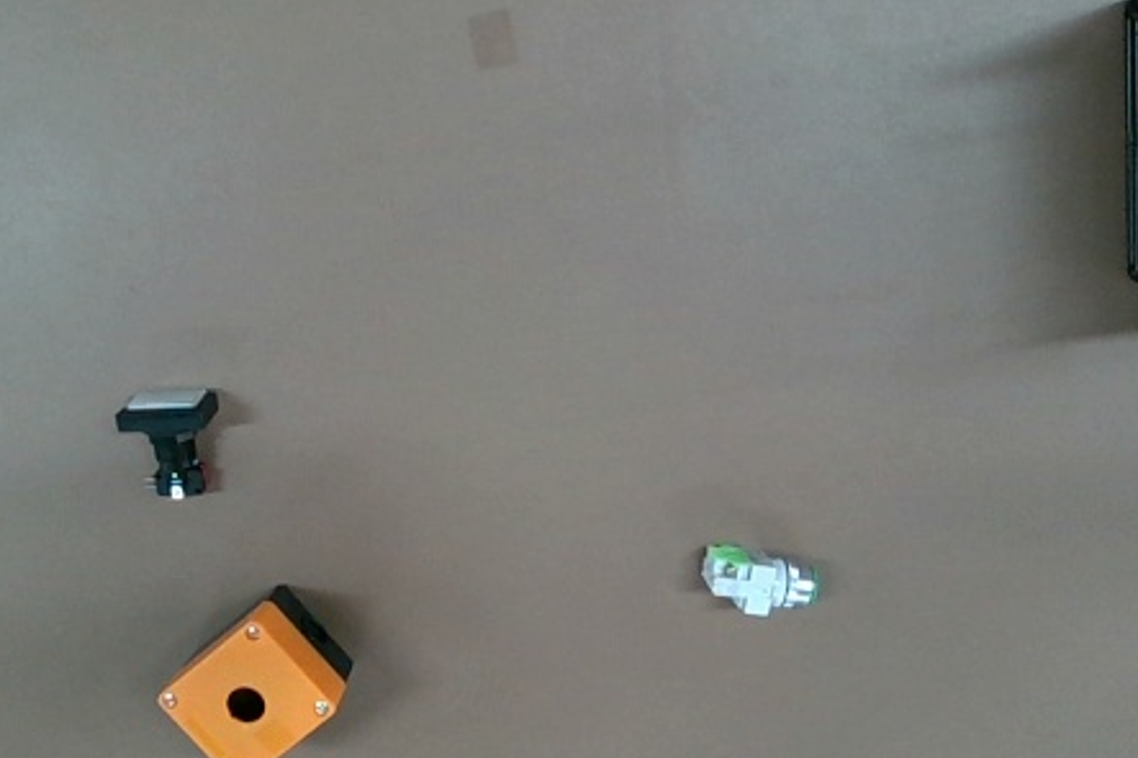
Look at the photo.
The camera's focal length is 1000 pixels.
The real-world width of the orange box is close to 4in.
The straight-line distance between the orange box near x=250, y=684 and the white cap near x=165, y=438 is 6in.
